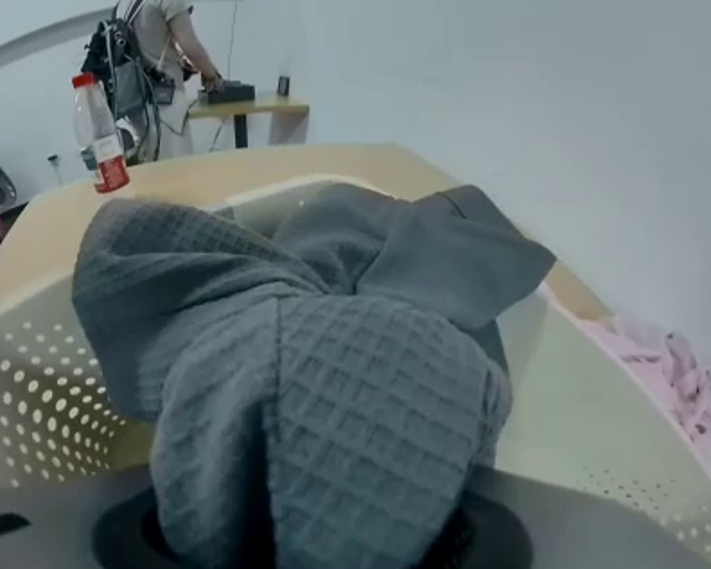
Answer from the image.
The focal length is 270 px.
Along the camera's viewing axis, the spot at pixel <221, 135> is 212.7 cm out.
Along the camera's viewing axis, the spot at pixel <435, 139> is 76.9 cm out.
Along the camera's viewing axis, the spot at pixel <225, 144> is 219.9 cm out.
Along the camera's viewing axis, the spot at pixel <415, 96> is 77.6 cm out.
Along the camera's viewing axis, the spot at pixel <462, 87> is 63.8 cm out.
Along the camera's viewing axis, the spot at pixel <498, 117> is 59.0 cm out.
